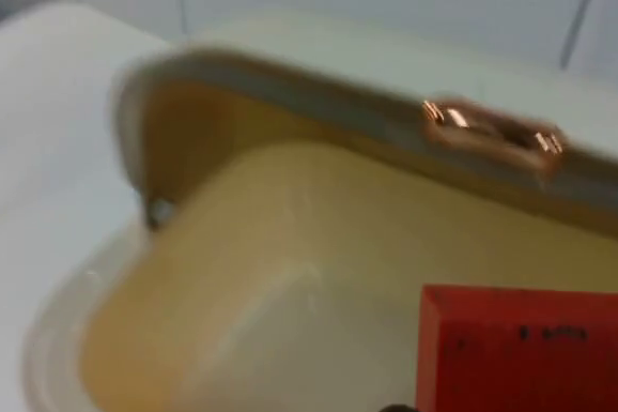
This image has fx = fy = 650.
Looking at the block at (x=540, y=397) and the copper handle at (x=494, y=127), what sits nearer the lens is the block.
The estimated length of the copper handle at (x=494, y=127) is 0.051 m.
In reality, the copper handle at (x=494, y=127) is 0.016 m wide.
